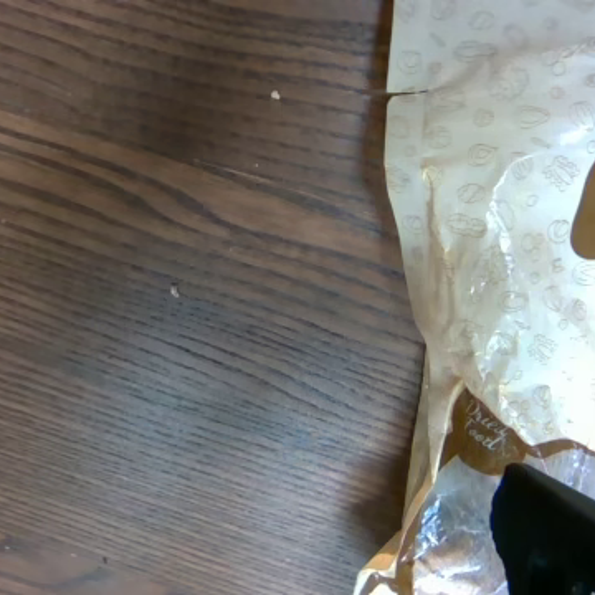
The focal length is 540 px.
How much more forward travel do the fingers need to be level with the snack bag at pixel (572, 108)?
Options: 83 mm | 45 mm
45 mm
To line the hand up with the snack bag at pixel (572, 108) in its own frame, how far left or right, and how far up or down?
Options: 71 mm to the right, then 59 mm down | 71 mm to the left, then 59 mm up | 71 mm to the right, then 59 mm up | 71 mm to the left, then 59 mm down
71 mm to the right, then 59 mm up
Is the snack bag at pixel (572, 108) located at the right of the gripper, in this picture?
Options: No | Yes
Yes
